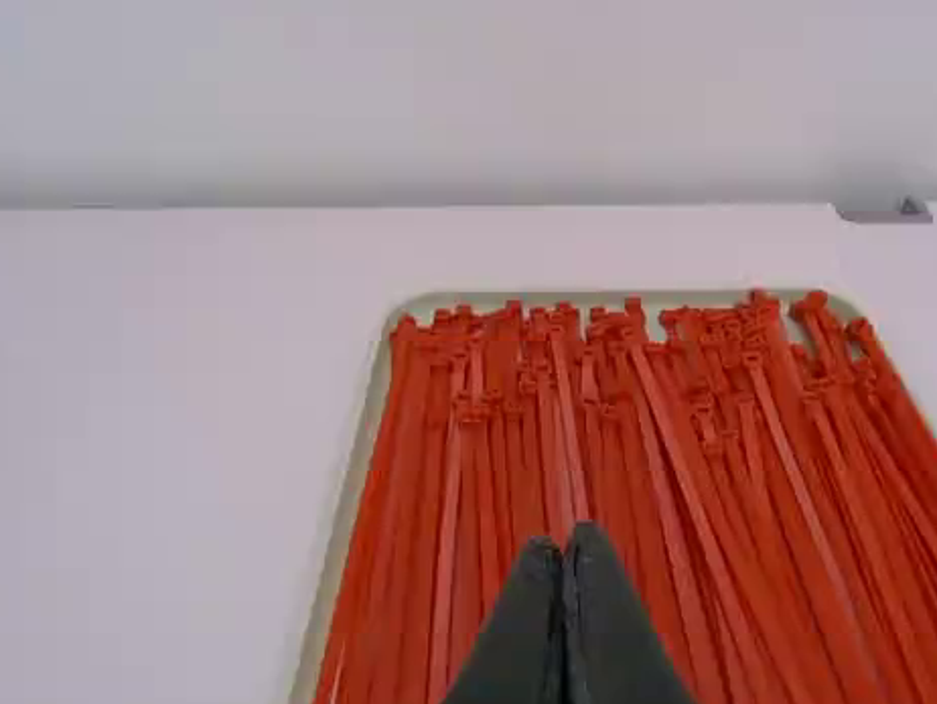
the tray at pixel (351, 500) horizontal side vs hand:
Left.
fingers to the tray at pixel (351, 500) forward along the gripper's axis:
0.19 metres.
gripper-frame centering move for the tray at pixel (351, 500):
0.09 metres to the left, then 0.16 metres down.
